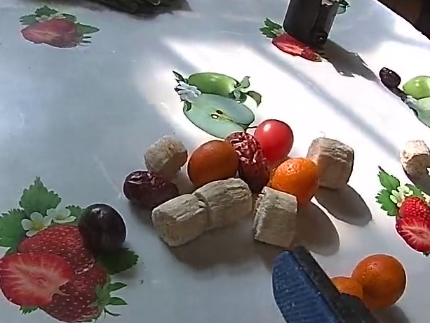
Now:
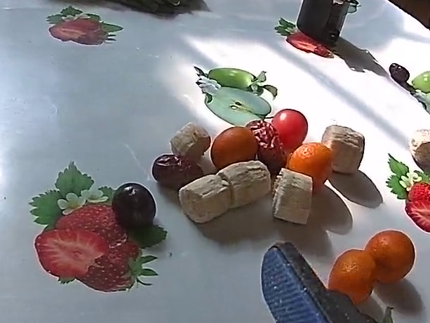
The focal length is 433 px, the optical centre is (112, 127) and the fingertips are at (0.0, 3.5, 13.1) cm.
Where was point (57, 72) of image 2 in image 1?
[28, 77]
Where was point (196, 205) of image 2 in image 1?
[169, 227]
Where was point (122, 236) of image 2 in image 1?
[89, 260]
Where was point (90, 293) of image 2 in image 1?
out of view
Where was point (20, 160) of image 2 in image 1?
out of view
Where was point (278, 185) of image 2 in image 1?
[260, 204]
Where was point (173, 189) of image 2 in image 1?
[146, 209]
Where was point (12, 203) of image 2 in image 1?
out of view
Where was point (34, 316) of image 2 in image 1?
out of view
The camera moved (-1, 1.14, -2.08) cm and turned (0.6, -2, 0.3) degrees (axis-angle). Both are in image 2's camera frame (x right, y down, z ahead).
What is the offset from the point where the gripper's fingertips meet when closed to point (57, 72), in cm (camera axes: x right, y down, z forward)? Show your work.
Same point in image 1: (28, 77)
Lens distortion: too large to triangulate
Depth by eye ≈ 37.3 cm
Right of the camera = (x − centre x) × depth / focal length = (57 − 112) × 37.3 / 433 = -4.7 cm
Down from the camera = (y − centre y) × depth / focal length = (72 − 127) × 37.3 / 433 = -4.7 cm
From the fingertips = (right, down, depth) − fingertips = (-4.7, -4.7, 37.3) − (0.0, 3.5, 13.1) = (-4.7, -8.2, 24.2) cm
Between the fingers? no
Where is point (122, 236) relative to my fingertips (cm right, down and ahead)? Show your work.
Same point in image 1: (89, 260)
Lens distortion: too large to triangulate
Depth by eye ≈ 24.7 cm
Right of the camera = (x − centre x) × depth / focal length = (122 − 112) × 24.7 / 433 = 0.6 cm
Down from the camera = (y − centre y) × depth / focal length = (236 − 127) × 24.7 / 433 = 6.2 cm
From the fingertips = (right, down, depth) − fingertips = (0.6, 6.2, 24.7) − (0.0, 3.5, 13.1) = (0.6, 2.7, 11.6) cm
Between the fingers? no
